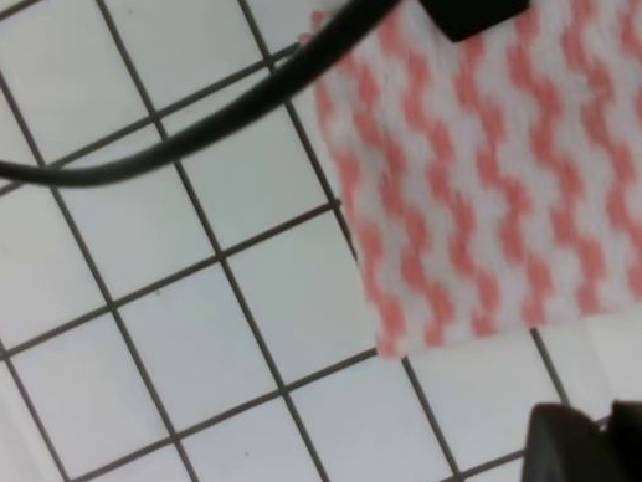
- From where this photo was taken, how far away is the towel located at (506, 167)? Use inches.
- 9.3 inches.
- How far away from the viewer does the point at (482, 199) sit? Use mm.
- 236 millimeters.
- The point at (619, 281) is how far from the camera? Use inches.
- 9.4 inches.
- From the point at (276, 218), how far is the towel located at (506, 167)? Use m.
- 0.073 meters.
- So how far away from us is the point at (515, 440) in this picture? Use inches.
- 9.6 inches.
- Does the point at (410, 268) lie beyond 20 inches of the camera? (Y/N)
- N.
